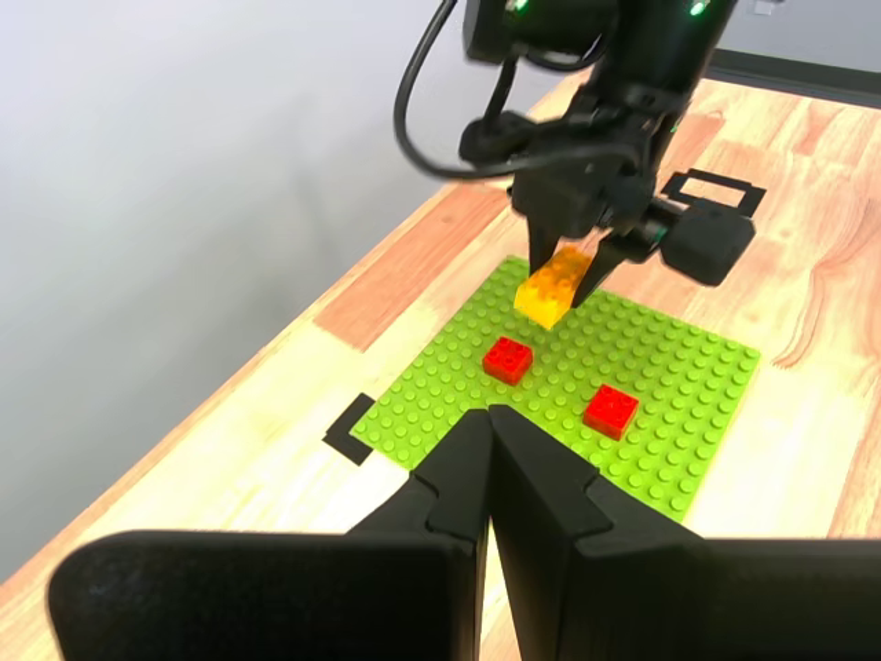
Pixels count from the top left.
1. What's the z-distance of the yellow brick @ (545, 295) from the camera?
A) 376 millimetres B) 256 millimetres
A
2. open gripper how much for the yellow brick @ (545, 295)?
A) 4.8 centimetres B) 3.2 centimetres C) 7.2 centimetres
B
